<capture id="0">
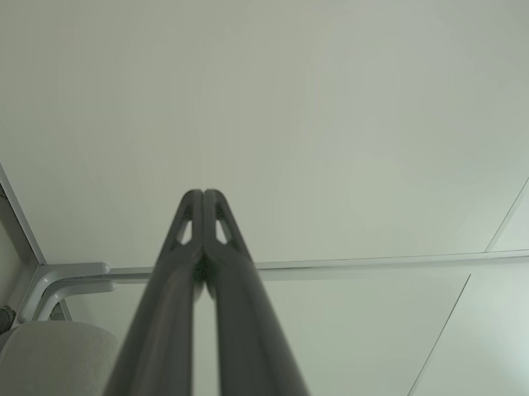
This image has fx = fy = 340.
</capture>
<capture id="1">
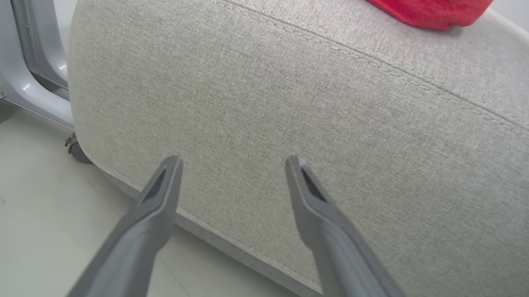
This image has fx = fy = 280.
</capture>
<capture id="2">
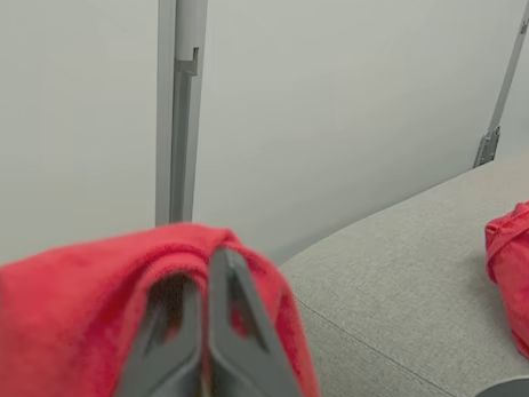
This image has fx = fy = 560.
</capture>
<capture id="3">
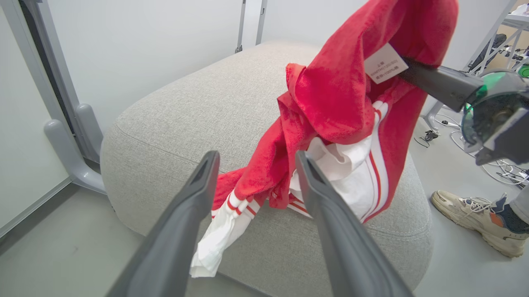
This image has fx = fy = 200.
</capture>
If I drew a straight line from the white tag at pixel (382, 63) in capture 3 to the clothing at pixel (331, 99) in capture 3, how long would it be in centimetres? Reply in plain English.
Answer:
Roughly 5.1 centimetres.
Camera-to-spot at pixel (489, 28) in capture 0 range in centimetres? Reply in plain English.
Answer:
Around 61.3 centimetres.
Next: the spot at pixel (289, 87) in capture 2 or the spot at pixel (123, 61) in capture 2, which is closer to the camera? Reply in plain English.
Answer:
I'd say the spot at pixel (123, 61) in capture 2.
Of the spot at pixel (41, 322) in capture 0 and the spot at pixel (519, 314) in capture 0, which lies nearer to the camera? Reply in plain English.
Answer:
The nearer one is the spot at pixel (41, 322) in capture 0.
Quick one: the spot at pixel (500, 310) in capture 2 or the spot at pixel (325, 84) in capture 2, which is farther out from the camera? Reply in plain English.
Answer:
The spot at pixel (325, 84) in capture 2 sits farther back.
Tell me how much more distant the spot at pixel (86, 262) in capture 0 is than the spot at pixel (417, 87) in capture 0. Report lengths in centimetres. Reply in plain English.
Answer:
Roughly 17.0 centimetres.
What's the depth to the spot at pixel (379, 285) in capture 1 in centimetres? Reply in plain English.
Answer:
I'd estimate 5.6 centimetres.
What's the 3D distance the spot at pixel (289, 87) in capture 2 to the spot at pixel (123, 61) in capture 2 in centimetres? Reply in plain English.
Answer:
roughly 31.0 centimetres
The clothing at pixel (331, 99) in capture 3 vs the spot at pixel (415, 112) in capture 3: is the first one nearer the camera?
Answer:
yes
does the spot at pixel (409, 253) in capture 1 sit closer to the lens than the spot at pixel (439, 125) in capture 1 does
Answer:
no
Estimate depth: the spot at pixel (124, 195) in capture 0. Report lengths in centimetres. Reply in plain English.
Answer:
It's 71.9 centimetres away.
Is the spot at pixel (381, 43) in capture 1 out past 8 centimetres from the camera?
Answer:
yes
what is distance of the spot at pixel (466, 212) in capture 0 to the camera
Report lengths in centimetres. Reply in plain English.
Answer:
It's about 88.6 centimetres away.
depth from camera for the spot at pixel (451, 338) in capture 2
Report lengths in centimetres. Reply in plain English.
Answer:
Approximately 45.3 centimetres.
